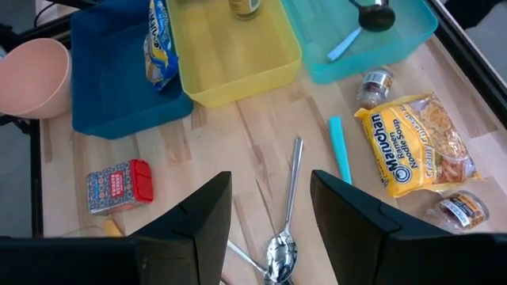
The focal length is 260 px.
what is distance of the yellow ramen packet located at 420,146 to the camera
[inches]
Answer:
13.2in
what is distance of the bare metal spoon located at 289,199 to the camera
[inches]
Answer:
14.8in
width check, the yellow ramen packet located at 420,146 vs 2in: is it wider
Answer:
Yes
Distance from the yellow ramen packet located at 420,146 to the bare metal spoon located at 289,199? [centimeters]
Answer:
18.7cm
